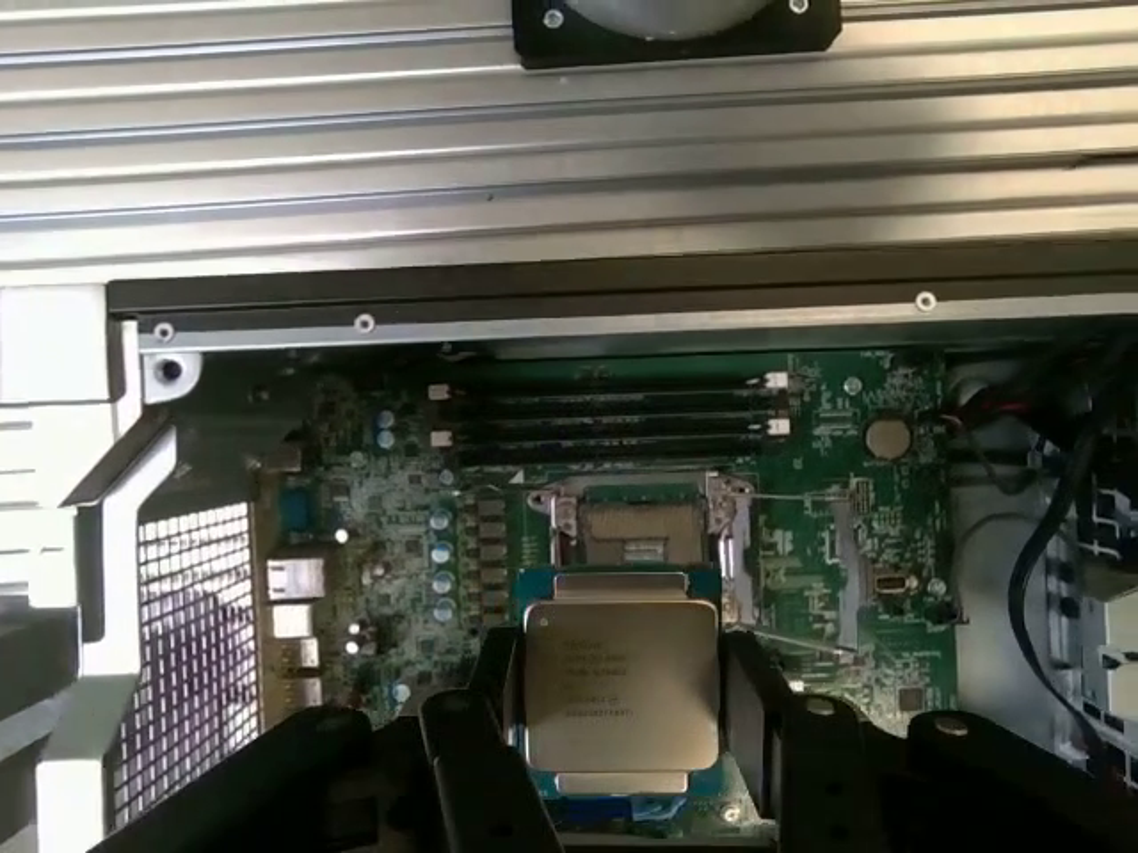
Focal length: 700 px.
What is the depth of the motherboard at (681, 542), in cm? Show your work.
Physical size ≈ 30.4 cm
Opposite edges: (292, 542), (950, 542)
Size in the image = 950 - 292 = 658 px
Distance from the camera = focal length · physical size / size in the image = 700 · 30.4 / 658 = 32.3 cm
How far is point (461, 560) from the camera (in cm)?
32.4
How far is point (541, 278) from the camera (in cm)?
17.1
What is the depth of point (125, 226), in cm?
34.5
